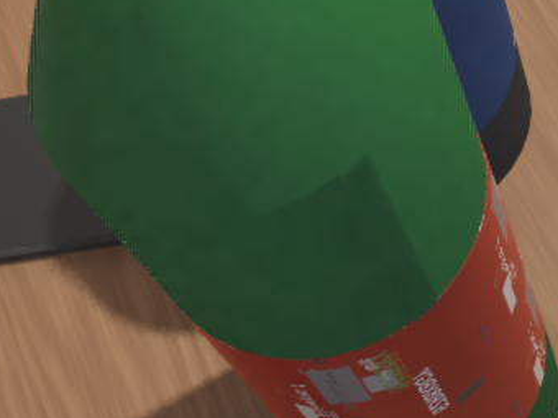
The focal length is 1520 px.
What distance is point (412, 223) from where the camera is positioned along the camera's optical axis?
331mm

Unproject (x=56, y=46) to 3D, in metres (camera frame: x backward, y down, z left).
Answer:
(-0.291, -0.031, 0.043)

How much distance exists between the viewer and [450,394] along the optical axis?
40.9 centimetres

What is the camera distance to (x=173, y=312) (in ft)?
1.835

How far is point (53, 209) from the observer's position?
584mm

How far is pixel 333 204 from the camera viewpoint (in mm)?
304

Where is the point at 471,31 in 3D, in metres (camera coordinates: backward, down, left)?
(-0.469, -0.054, -0.059)

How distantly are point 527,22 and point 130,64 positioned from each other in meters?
0.318

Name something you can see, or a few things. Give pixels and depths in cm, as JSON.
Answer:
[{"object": "bottle", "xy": [281, 143], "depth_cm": 29.0}]

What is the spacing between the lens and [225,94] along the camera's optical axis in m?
0.282

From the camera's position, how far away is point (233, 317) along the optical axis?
34.7 cm

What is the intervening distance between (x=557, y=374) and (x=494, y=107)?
0.090m

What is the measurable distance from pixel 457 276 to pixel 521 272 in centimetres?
6.6

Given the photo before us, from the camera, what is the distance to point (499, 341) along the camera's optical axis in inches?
16.27
